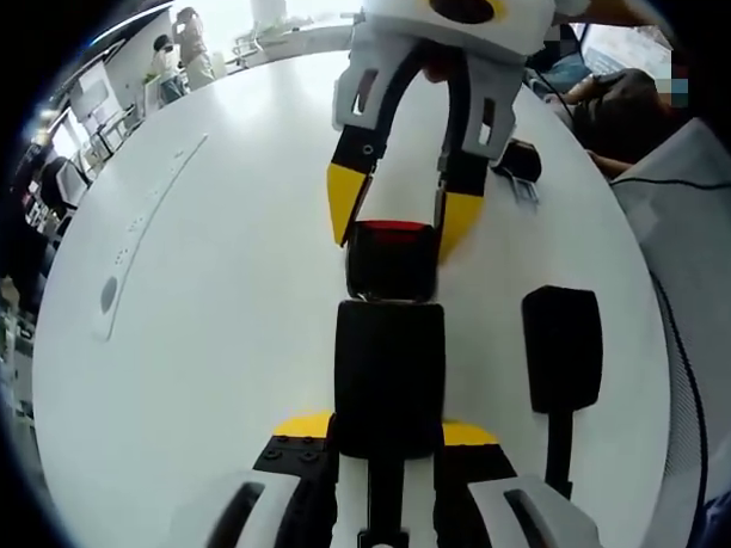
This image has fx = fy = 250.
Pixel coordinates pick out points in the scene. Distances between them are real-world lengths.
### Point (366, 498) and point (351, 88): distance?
20.6 cm

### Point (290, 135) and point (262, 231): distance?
12.8 cm

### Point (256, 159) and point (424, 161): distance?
15.9 cm

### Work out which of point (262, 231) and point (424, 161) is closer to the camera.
point (262, 231)

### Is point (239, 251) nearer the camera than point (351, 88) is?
no

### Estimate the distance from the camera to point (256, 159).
21.5 cm

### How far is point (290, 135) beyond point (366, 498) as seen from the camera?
13.7 cm

